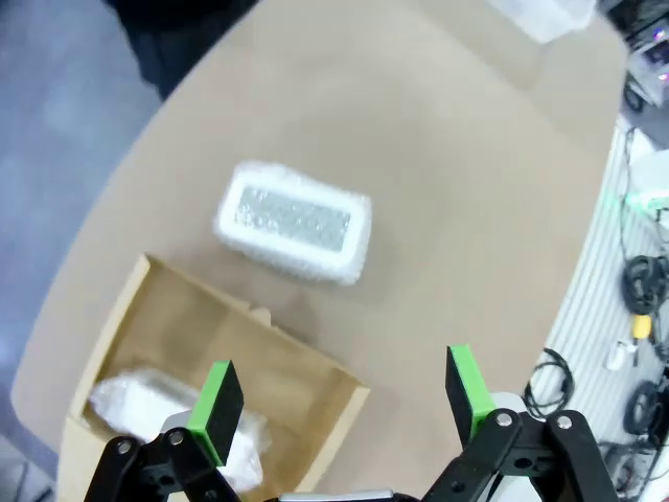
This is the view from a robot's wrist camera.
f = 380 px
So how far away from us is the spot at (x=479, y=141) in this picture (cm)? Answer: That's 47.9cm.
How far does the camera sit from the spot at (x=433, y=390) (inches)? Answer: Approximately 17.5in.
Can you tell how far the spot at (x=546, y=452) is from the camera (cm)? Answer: The spot at (x=546, y=452) sits about 8.3cm away.
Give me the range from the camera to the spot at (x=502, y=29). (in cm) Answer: 50.4cm, roughly.
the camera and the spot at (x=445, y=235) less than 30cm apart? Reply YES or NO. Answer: NO.
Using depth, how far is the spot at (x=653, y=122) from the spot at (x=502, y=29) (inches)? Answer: It's about 96.4in.
